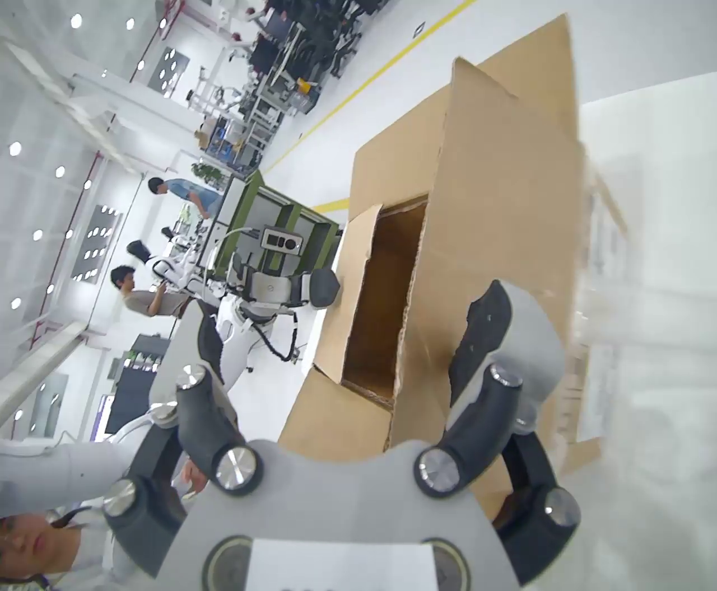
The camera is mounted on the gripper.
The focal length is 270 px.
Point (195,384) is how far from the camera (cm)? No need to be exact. Roughly 7cm from the viewpoint.
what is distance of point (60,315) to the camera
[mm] Maybe 5167mm.
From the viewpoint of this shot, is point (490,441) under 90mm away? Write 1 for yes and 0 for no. 1
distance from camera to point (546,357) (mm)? Close to 75mm.
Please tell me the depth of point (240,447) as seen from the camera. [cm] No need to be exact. I'd say 6cm.
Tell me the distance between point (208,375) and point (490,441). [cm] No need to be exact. Roughly 8cm.
